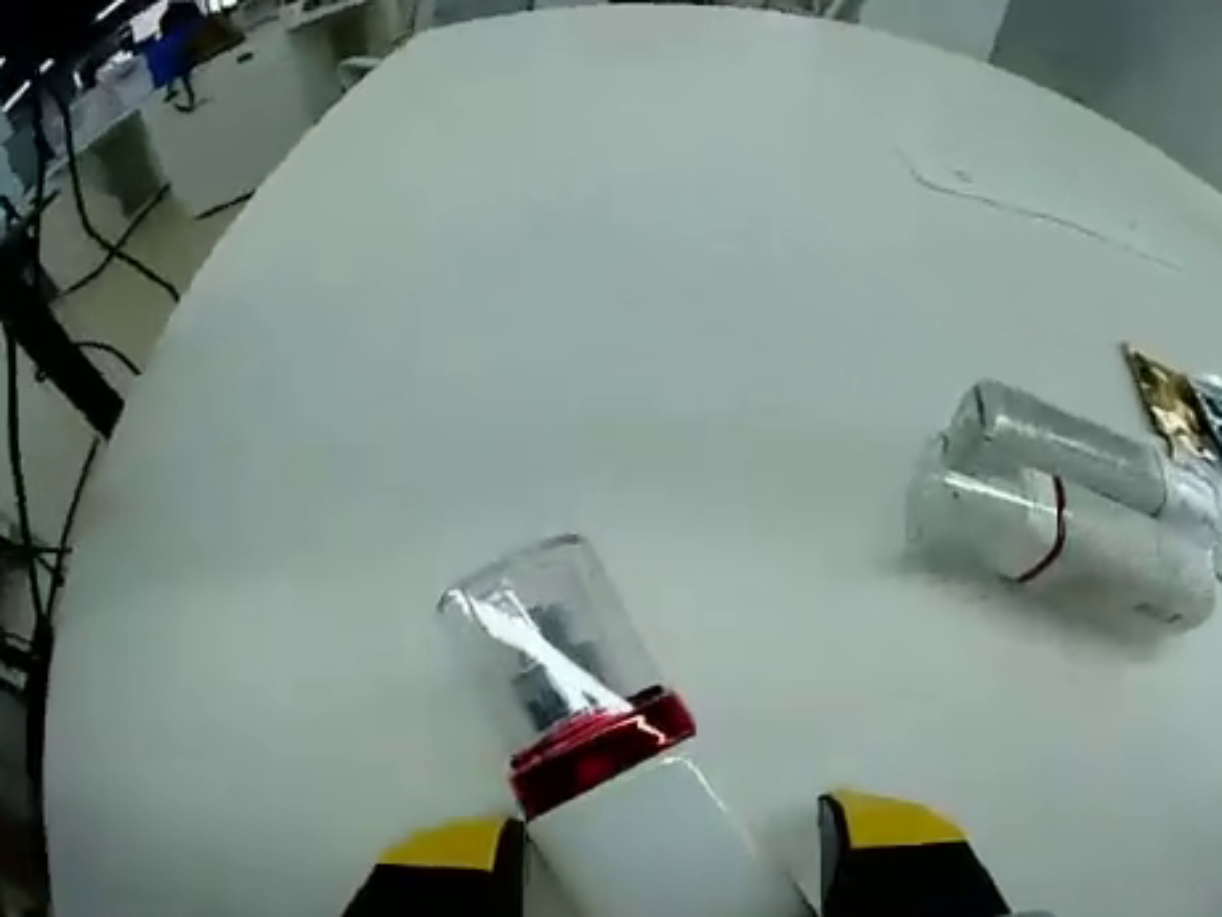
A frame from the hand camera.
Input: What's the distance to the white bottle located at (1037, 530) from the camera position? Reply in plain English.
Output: The depth is 13.5 centimetres.
